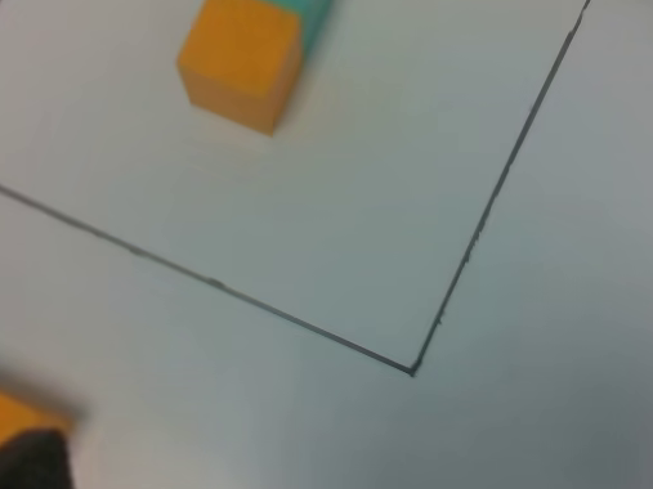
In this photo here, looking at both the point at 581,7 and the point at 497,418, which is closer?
the point at 497,418

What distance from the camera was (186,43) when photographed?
0.329m

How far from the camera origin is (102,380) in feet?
1.089

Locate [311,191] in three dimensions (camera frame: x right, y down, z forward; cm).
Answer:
(-0.7, -2.4, 35.7)

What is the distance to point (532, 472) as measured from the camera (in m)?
0.323

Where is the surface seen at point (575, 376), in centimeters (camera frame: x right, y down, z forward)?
(10.7, 5.7, 33.5)

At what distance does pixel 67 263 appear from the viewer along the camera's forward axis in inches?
13.62

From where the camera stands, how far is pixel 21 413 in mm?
311

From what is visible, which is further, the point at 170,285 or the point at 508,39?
the point at 508,39

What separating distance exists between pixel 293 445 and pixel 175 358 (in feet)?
0.203

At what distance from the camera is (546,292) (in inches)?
13.62

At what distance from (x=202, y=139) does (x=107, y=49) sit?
6.3 cm

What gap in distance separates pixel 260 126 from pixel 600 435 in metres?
0.199

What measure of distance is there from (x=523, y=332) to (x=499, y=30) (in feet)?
0.491

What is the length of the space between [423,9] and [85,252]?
0.196 meters

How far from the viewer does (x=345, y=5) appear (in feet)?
1.262

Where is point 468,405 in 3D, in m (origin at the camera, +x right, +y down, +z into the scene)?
(0.060, 0.069, 0.331)

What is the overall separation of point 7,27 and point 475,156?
22.6 centimetres

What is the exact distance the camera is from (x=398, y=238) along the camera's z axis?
35.2 centimetres

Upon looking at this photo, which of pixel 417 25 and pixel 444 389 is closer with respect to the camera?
pixel 444 389

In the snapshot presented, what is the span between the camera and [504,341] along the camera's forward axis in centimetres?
33.9
